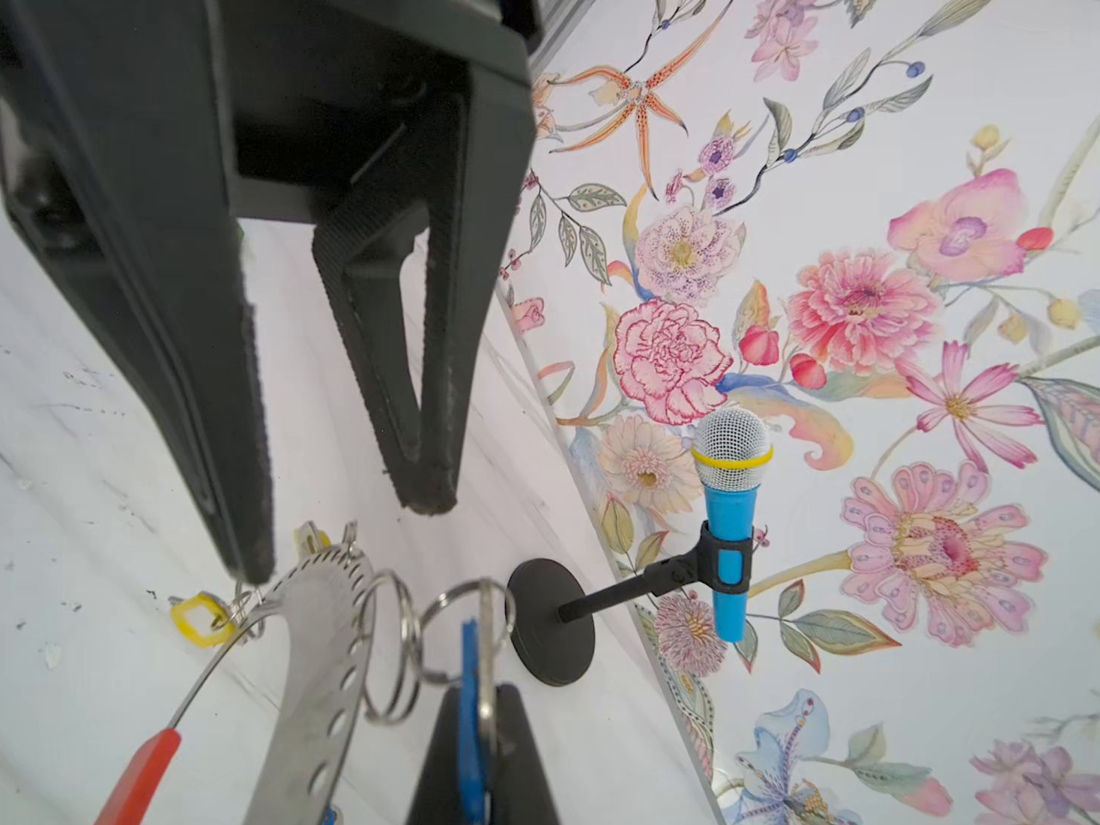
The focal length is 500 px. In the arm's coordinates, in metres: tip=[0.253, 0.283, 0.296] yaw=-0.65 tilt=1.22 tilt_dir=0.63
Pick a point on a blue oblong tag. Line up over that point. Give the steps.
Blue oblong tag: pixel (470, 748)
Where the gripper would land: (142, 795)
Gap right in the image ≈ -0.012 m, after correcting for the viewing angle (in raw pixels, the point is right of the landing spot)
Gap up in the image ≈ -0.008 m, after correcting for the viewing angle (in raw pixels, the point is above the landing spot)
Image right, in the arm's axes = (cos(yaw), sin(yaw)) = (cos(-0.65), sin(-0.65)) = (0.796, -0.605)
Image up, in the arm's axes = (-sin(yaw), cos(yaw)) = (0.605, 0.796)
Move = gap right × image right + gap up × image up = -0.012 × (0.796, -0.605) + (-0.008) × (0.605, 0.796) = (-0.014, 0.001) m
New position = tip + move = (0.253, 0.283) + (-0.014, 0.001) = (0.239, 0.284) m
Distance to move = √((-0.014)² + 0.001²) = 0.014 m
Lined up already (within 0.02 m)? 0.014 < 0.02, so yes
